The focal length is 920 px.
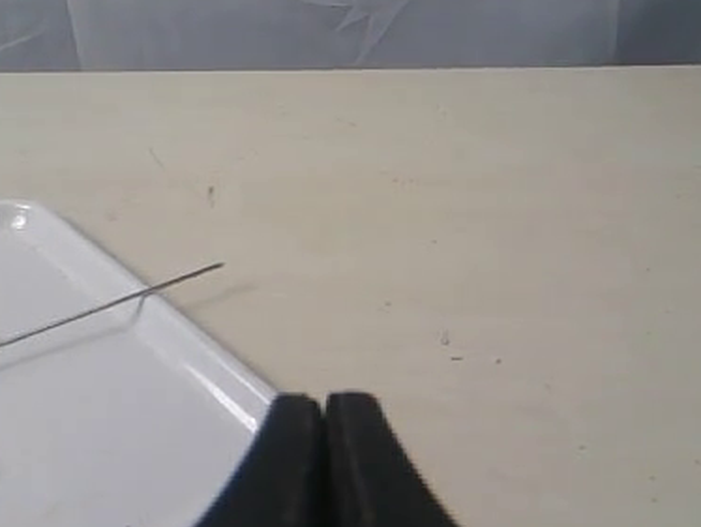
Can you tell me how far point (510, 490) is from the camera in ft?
1.158

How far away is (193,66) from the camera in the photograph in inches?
32.68

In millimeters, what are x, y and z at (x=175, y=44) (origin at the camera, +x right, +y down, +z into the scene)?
(-157, -197, 818)

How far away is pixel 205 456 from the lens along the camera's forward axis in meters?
0.364

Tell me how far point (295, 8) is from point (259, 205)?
329 millimetres

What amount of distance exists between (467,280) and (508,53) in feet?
1.339

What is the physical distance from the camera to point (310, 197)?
529mm

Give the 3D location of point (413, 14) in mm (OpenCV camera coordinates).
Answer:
(54, -216, 792)

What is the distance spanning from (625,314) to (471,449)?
11.7 centimetres

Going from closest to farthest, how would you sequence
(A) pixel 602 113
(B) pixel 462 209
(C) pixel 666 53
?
1. (B) pixel 462 209
2. (A) pixel 602 113
3. (C) pixel 666 53

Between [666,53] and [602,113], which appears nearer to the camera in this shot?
[602,113]

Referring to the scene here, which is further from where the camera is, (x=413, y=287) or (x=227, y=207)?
(x=227, y=207)

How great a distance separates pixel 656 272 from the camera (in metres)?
0.465

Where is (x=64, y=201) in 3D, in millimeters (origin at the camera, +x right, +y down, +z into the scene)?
(-164, -36, 527)

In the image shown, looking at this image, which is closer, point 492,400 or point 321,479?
point 321,479

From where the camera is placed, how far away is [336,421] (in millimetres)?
108

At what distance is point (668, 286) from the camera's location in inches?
17.97

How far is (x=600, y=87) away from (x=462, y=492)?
0.389 m

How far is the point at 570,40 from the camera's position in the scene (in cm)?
80.2

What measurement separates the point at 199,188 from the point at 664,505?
1.017ft

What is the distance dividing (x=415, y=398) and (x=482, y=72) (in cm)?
35.2

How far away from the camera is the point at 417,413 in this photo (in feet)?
1.267

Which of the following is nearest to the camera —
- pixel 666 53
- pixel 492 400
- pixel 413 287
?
pixel 492 400
